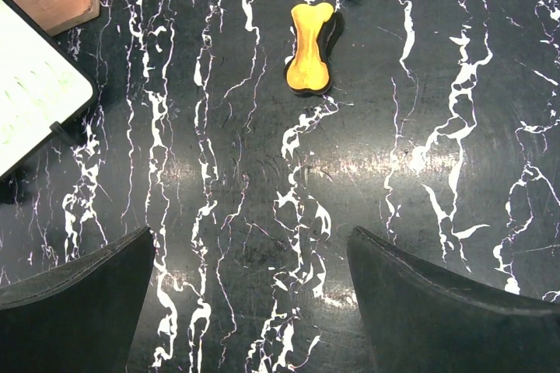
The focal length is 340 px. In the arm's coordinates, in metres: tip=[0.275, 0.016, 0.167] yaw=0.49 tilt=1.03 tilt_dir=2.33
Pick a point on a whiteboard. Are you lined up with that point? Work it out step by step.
Whiteboard: at (5, 87)
Going straight down, the gripper lands at: (315, 226)
Gap right in the image ~ -0.318 m
Gap up in the image ~ 0.150 m
Image right, in the arm's axes = (cos(yaw), sin(yaw)) = (cos(0.49), sin(0.49)) = (0.882, 0.471)
Image up, in the arm's axes = (-sin(yaw), cos(yaw)) = (-0.471, 0.882)
Move = gap right * image right + gap up * image up = -0.318 * (0.882, 0.471) + 0.150 * (-0.471, 0.882) = (-0.351, -0.017) m
Target = tip + move = (0.275, 0.016) + (-0.351, -0.017) = (-0.076, -0.001) m
Distance to move = sqrt((-0.351)**2 + (-0.017)**2) = 0.351 m
Lined up (within 0.02 m)? 0.351 >= 0.02, so no
